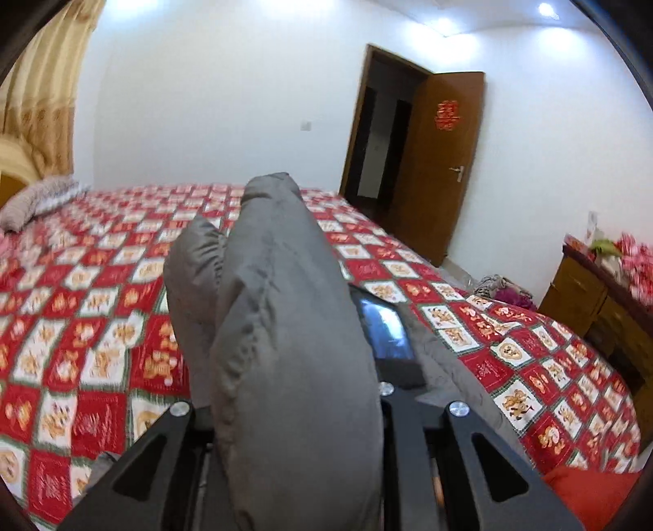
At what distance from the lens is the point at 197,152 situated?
70.79 inches

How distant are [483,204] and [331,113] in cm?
155.8

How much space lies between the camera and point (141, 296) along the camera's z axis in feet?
1.160

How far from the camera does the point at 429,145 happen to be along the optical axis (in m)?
2.062

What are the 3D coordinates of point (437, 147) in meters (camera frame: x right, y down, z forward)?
(1.136, -1.257, 1.973)

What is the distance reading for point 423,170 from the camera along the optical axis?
86.63 inches

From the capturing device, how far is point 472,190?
1782mm

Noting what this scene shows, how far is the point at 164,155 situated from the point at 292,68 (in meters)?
1.349

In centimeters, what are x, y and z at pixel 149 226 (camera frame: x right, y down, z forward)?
(-50.1, -15.5, 60.8)

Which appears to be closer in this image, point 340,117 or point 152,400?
point 152,400

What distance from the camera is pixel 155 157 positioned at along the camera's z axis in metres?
1.673

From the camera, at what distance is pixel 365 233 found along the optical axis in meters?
0.853

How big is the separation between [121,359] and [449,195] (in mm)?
2370

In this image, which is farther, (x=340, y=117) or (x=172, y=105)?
(x=340, y=117)

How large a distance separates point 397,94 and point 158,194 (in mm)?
4036

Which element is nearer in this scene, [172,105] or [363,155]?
[172,105]

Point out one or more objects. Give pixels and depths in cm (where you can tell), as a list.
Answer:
- dark screen-like panel (386, 331)
- striped pillow (37, 200)
- brown door (437, 163): 202.1 cm
- grey padded jacket (286, 306)
- wooden cabinet (592, 294)

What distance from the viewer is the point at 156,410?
204 mm
